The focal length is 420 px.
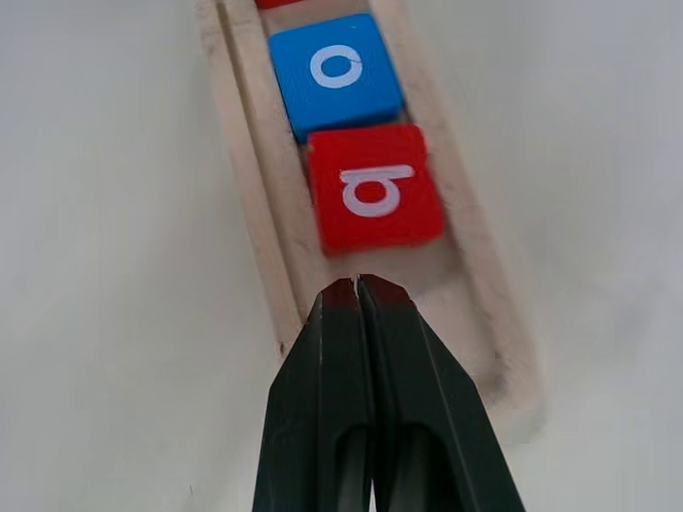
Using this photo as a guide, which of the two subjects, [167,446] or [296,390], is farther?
[167,446]

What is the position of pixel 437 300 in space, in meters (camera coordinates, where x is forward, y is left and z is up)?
(0.116, -0.028, -0.012)

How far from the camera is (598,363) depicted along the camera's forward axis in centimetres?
10.8

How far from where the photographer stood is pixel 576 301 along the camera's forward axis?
0.365 feet

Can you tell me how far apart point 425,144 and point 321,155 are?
2.8 cm

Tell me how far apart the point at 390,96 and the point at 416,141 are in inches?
0.66

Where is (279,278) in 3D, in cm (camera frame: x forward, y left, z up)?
(11.1, 1.5, -0.6)

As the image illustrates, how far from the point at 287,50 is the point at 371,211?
5.4cm

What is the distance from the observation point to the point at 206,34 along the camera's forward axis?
12.1 centimetres

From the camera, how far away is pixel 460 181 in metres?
0.116

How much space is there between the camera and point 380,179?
0.105 metres

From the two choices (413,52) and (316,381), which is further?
(413,52)

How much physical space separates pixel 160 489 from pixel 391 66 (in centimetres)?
13.3

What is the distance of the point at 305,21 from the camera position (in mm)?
129

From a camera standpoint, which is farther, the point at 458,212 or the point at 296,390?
the point at 458,212

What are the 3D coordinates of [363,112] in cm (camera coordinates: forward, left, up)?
(11.4, -0.7, 3.9)

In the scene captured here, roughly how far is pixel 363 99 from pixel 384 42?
0.83 inches

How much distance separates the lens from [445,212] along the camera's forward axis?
0.116 meters

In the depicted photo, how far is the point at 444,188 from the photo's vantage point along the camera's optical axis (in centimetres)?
11.6

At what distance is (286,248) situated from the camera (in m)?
0.115

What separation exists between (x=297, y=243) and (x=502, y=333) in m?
0.057
